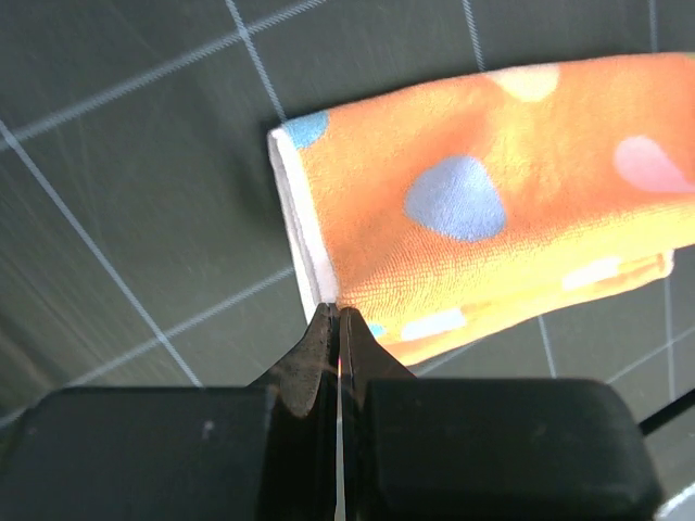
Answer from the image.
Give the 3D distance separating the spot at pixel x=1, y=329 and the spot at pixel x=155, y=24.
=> Just about 0.15 metres.
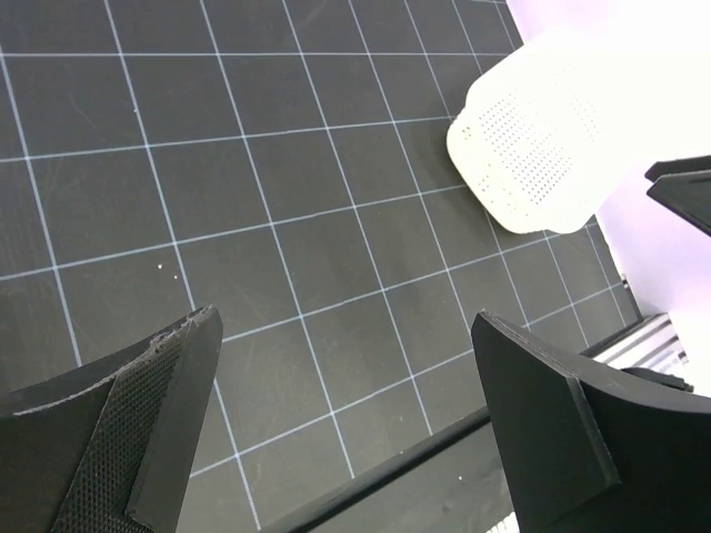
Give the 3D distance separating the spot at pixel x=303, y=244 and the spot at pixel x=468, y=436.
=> Just about 0.30 metres.
